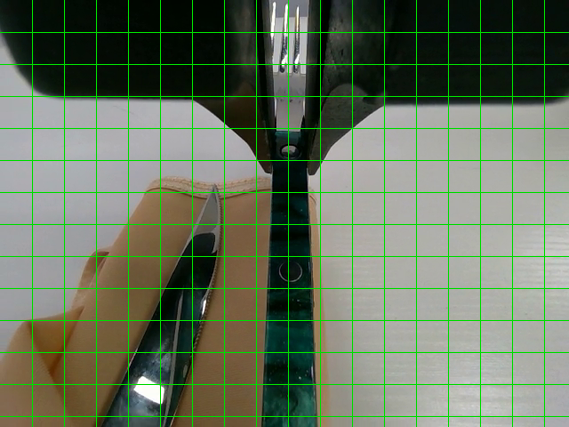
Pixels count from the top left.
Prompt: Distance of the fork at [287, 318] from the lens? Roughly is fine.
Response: 8 cm

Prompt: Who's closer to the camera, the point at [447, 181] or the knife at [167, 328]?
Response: The knife at [167, 328]

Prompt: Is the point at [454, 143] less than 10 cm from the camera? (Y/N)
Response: N

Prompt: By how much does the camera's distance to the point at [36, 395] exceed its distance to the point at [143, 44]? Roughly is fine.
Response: 6 cm

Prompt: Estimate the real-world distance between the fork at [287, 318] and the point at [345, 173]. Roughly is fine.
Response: 14 cm

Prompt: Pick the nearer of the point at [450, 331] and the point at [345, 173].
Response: The point at [450, 331]

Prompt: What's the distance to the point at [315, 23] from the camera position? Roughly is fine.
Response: 8 cm

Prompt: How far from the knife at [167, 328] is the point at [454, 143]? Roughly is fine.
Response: 21 cm

